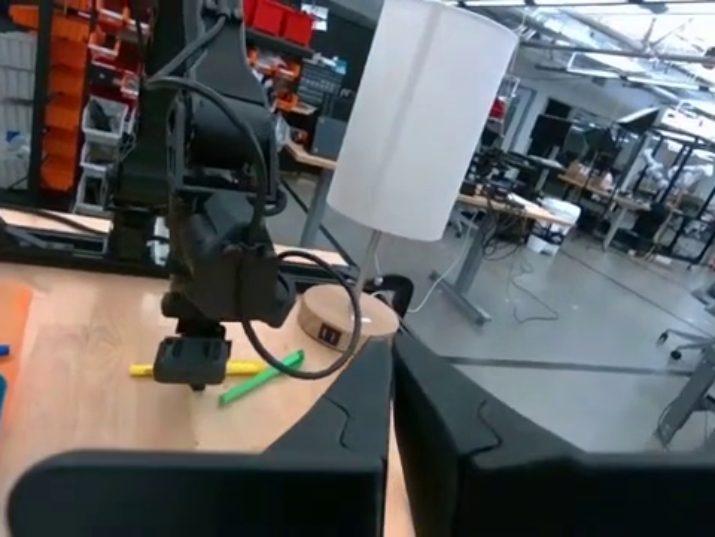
What's the camera depth reading for point (26, 63) in m? Roughly is fine. Tell me briefly.
Answer: Estimated at 2.1 m.
Give me the direct distance from point (511, 324) to point (697, 73). Report lengths in m. Roughly is fine. Answer in a sentence.
Answer: It comes to 3.8 m.
the depth at point (265, 345) in m? Roughly is fine. Tell me briefly.
Answer: 0.6 m, roughly.
I'm trying to tell which is farther from the camera, point (323, 118) or point (535, 364). Answer in a sentence.
Answer: The farther one is point (535, 364).
What is the depth value of point (502, 331) in m? Roughly is fine. Tell me briefly.
Answer: Roughly 3.0 m from the viewpoint.
How long would a straight line from point (26, 63) to point (535, 364) be in m? Roughly is fine. Tell me briefly.
Answer: Straight line: 3.0 m.
Point (502, 331) from point (323, 118), distance in m? Roughly is fine. Answer in a sentence.
Answer: I'd say 1.7 m.
